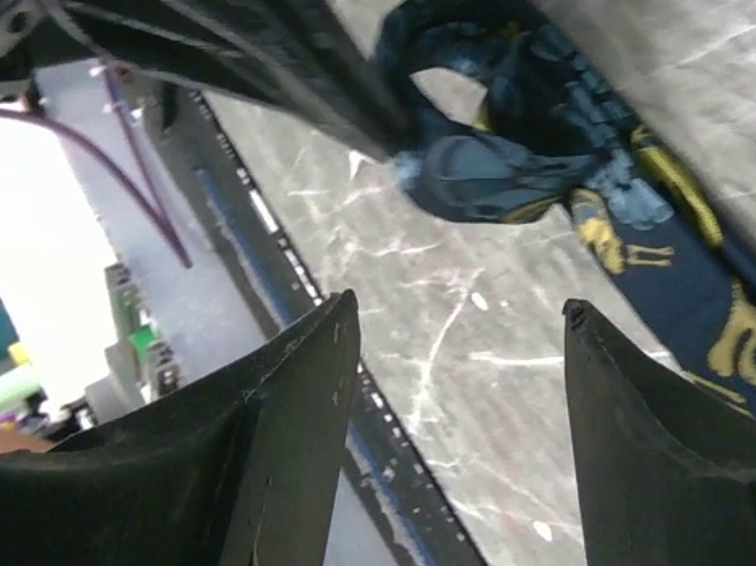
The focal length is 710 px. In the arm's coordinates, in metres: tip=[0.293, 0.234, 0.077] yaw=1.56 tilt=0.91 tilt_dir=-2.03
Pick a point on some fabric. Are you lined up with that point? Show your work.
Fabric: pixel (560, 150)
Where the gripper would land if lowered vertically: (626, 225)
Gap right in the picture ≈ -0.022 m
Gap up in the picture ≈ 0.015 m
Picture right, in the arm's axes = (cos(yaw), sin(yaw)) = (cos(1.56), sin(1.56)) = (0.011, 1.000)
Picture up, in the arm's axes = (-sin(yaw), cos(yaw)) = (-1.000, 0.011)
Move = gap right * picture right + gap up * picture up = -0.022 * (0.011, 1.000) + 0.015 * (-1.000, 0.011) = (-0.015, -0.022) m
Goal = tip + move = (0.293, 0.234) + (-0.015, -0.022) = (0.278, 0.212) m
Length of the move = sqrt((-0.015)^2 + (-0.022)^2) = 0.027 m
Lined up (within 0.02 m)? 0.027 >= 0.02, so no
